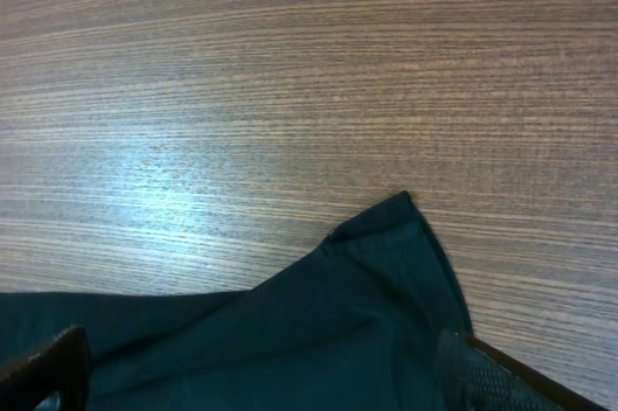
Is the gripper lined up with the fabric at pixel (311, 347) to within 5 centimetres?
A: No
B: Yes
A: No
Tool tip moves 20 centimetres along its heading. Still short of the fabric at pixel (311, 347) afterwards?
A: No
B: Yes
A: No
